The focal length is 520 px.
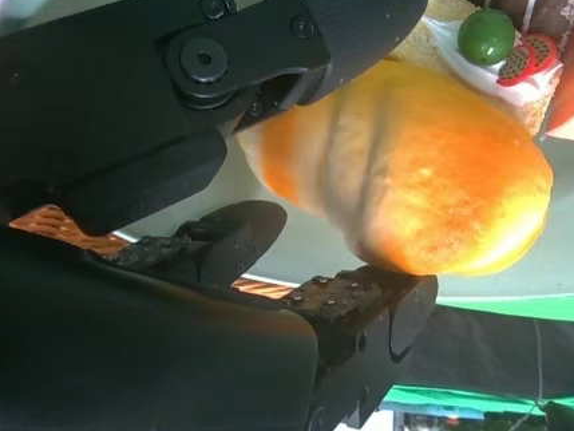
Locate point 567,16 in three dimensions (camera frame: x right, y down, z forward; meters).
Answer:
(0.076, -0.054, 0.133)

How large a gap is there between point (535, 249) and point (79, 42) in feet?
0.597

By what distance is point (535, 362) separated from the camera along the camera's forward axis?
954 millimetres

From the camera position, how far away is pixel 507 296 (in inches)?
8.01

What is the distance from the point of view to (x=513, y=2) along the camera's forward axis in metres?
0.132

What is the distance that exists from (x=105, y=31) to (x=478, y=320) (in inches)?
38.88

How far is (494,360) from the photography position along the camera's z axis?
0.942 meters

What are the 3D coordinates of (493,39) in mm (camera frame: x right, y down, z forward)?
(48, -41, 117)

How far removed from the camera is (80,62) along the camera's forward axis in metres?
0.072

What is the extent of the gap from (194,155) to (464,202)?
6.0 centimetres

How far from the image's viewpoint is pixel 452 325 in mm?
945

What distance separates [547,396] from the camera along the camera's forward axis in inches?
36.96

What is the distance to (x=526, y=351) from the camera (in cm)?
95.7

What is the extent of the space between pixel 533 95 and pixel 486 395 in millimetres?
929

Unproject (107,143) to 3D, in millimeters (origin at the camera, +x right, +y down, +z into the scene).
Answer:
(-24, -10, 73)

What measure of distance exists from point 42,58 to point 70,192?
0.018 metres

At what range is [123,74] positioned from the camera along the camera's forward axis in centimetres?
7.5
